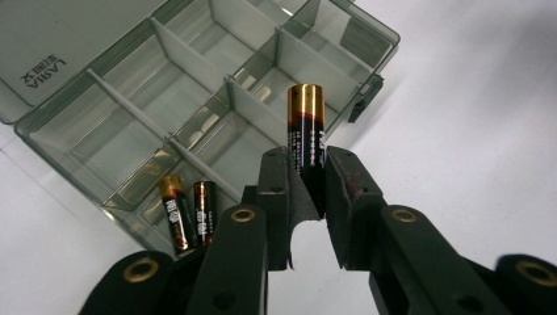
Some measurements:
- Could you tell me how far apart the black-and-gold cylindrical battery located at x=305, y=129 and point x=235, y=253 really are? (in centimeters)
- About 7.2 centimetres
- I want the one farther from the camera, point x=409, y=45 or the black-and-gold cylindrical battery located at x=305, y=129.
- Point x=409, y=45
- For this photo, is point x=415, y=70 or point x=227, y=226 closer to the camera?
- Point x=227, y=226
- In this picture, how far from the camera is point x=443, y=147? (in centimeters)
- About 36.5 centimetres
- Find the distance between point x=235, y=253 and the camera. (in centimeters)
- About 5.8 centimetres
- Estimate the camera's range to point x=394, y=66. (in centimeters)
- About 40.0 centimetres
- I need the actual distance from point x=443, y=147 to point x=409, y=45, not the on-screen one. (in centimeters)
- About 16.1 centimetres
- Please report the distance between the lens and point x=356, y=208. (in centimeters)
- About 7.5 centimetres
